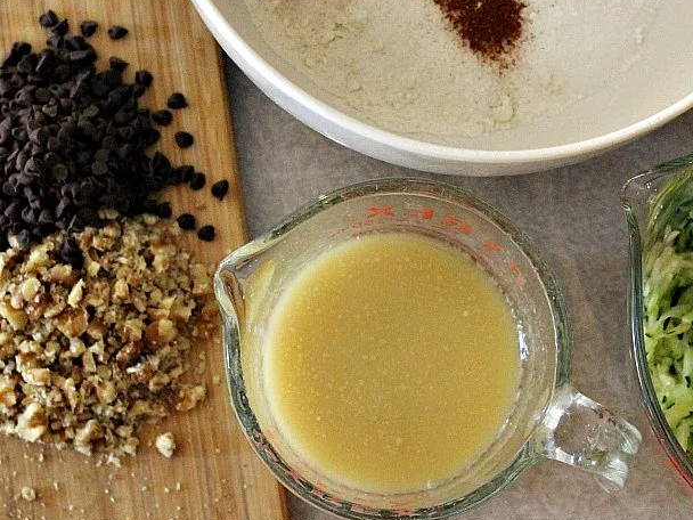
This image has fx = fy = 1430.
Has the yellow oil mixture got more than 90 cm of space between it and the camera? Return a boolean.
false

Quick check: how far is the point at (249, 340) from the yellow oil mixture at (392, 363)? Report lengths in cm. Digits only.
5.0

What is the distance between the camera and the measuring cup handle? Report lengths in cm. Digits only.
47.0

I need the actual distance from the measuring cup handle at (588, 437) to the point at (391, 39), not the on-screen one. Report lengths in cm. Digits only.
15.4

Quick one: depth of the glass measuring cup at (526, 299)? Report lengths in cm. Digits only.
49.8

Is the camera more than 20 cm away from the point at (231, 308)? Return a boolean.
true

